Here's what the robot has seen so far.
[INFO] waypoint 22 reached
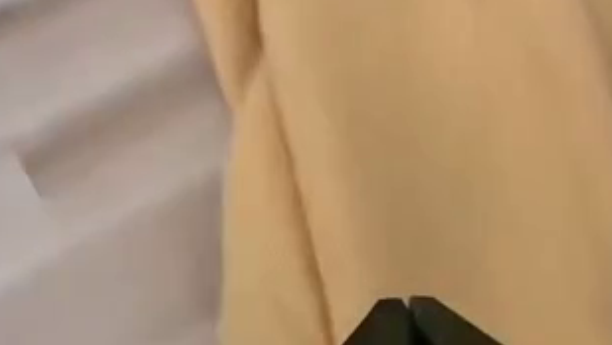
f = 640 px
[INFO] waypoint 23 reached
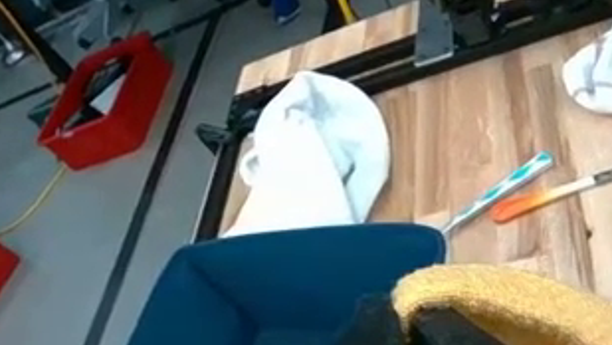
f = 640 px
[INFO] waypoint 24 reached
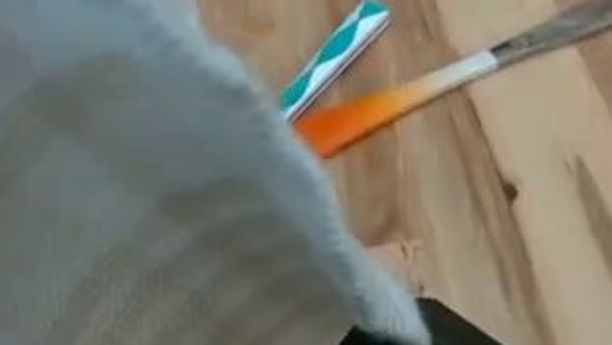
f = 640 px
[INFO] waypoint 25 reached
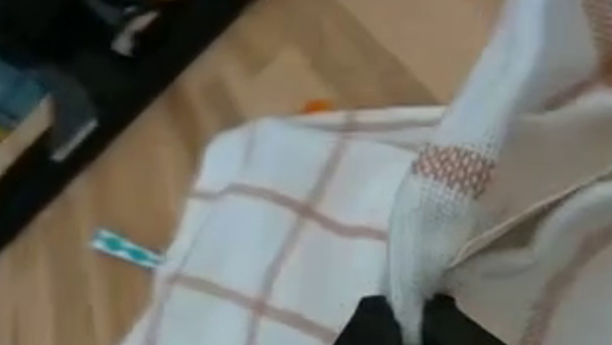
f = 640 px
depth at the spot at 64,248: 0.497 m.
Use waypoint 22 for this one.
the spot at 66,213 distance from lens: 0.221 m.
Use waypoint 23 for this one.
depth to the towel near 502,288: 0.104 m.
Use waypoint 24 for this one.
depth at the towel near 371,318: 0.092 m.
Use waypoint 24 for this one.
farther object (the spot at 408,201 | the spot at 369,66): The spot at 369,66.
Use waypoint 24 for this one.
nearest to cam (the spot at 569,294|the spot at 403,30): The spot at 569,294.
